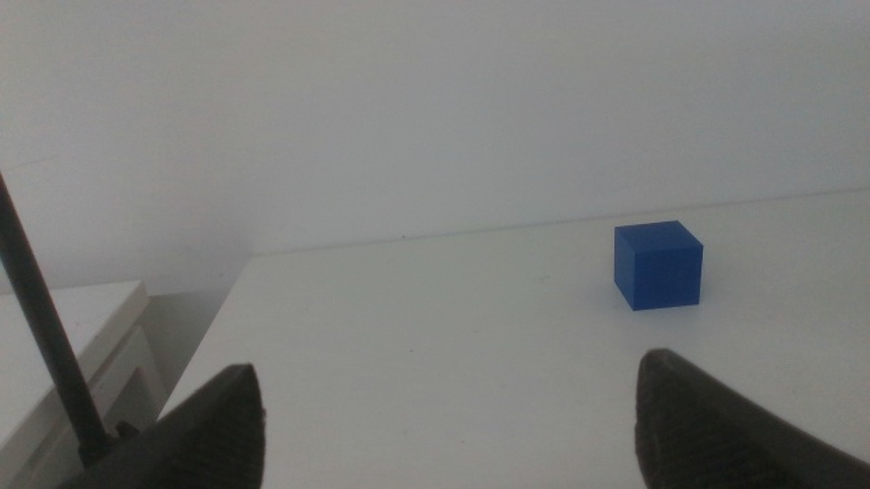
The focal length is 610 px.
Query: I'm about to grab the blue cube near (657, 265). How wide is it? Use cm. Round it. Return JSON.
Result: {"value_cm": 6}
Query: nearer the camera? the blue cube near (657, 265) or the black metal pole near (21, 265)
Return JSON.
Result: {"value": "black metal pole"}
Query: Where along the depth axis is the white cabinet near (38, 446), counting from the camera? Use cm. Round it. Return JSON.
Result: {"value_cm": 42}
